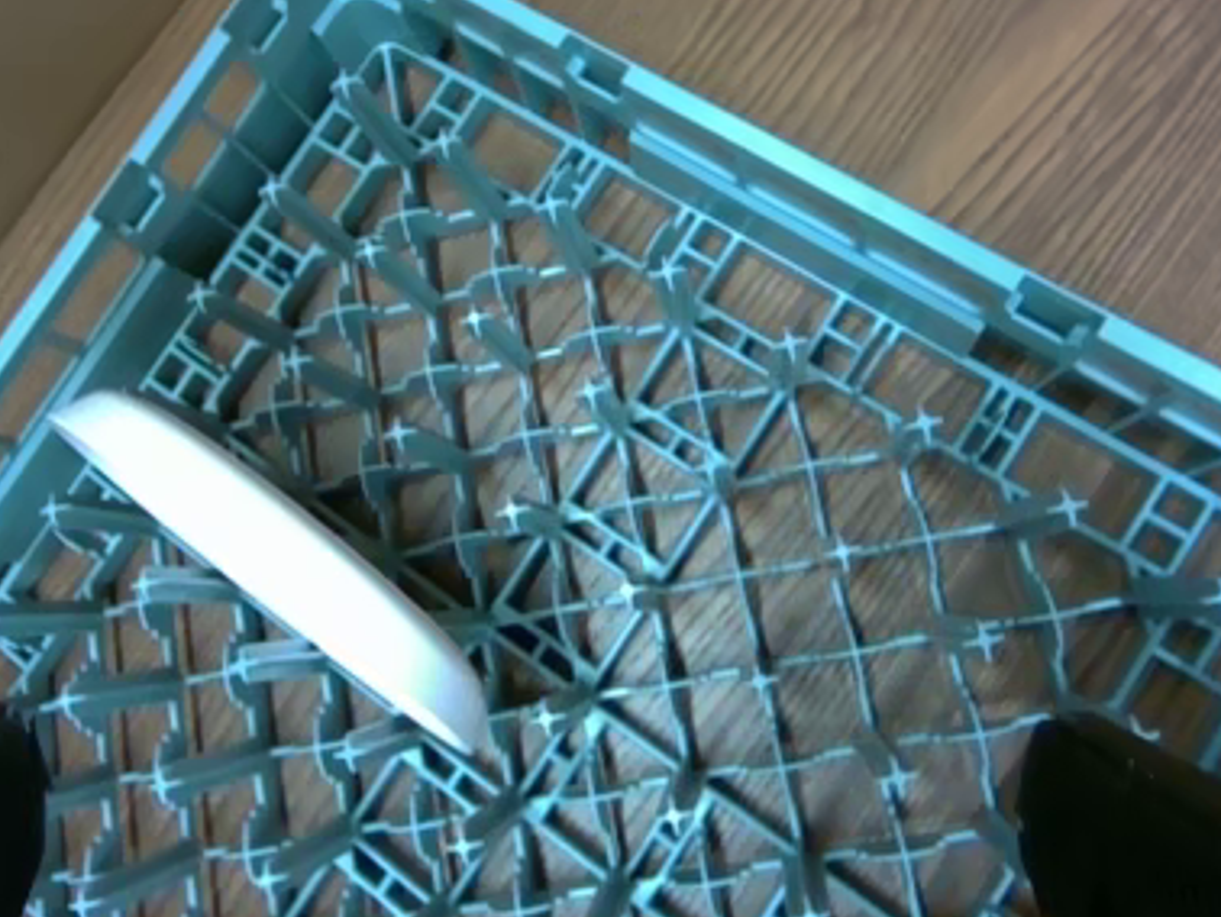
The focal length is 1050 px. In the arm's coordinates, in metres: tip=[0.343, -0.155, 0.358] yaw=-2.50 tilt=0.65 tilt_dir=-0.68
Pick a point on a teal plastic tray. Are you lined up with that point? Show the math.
Teal plastic tray: at (815, 508)
Where the gripper would land if it went straight down: (693, 630)
Offset right in the image ≈ 0.051 m
Offset up in the image ≈ 0.050 m
Image right, in the arm's axes = (cos(yaw), sin(yaw)) = (cos(-2.50), sin(-2.50)) = (-0.801, -0.598)
Image up, in the arm's axes = (-sin(yaw), cos(yaw)) = (0.598, -0.801)
Move = offset right × image right + offset up × image up = 0.051 × (-0.801, -0.598) + 0.050 × (0.598, -0.801) = (-0.011, -0.071) m
Target = tip + move = (0.343, -0.155) + (-0.011, -0.071) = (0.332, -0.226) m
Distance to move = √((-0.011)² + (-0.071)²) = 0.072 m
Lined up (within 0.02 m)? 0.072 ≥ 0.02, so no
